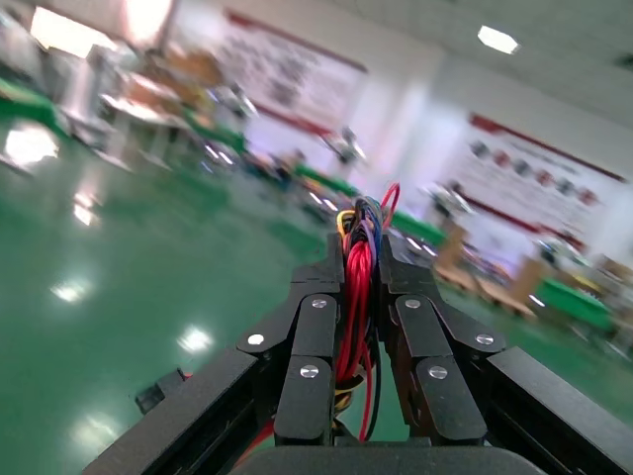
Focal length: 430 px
<question>Let me check the distance from the spot at pixel column 493, row 253 to the spot at pixel column 516, row 149. (in m) Roughly is fine. Answer in JSON.</question>
<answer>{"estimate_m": 1.2}</answer>
<question>Let me check the distance from the spot at pixel column 546, row 291 to the spot at pixel column 69, row 292. (in m) Roughly is fine. Answer in JSON.</question>
<answer>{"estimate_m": 4.0}</answer>
<question>Let me check the distance from the spot at pixel column 600, row 315 to the spot at pixel column 4, row 243. (in m) Roughly is fine. Answer in JSON.</question>
<answer>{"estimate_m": 4.8}</answer>
<question>Is the spot at pixel column 600, row 315 at a shallower depth than the spot at pixel column 493, row 253? Answer in JSON.</question>
<answer>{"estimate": true}</answer>
<question>The spot at pixel column 4, row 243 is how far from the camera? (in m) Roughly is fine. Answer in JSON.</question>
<answer>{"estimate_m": 2.5}</answer>
<question>Measure how much further back the spot at pixel column 516, row 149 is relative to the spot at pixel column 69, row 292. (in m) Roughly is fine. Answer in JSON.</question>
<answer>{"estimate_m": 2.5}</answer>
